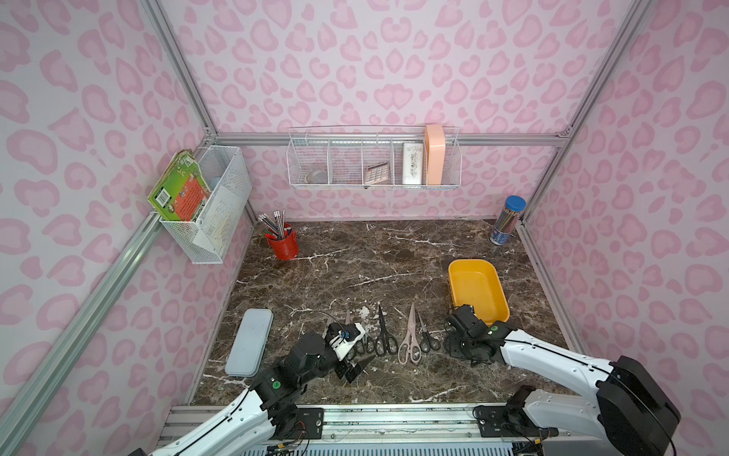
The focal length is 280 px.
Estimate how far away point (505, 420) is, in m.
0.73
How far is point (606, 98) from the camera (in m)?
0.83
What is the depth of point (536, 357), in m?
0.53
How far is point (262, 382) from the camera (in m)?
0.58
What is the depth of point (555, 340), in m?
0.89
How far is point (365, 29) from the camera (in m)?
0.77
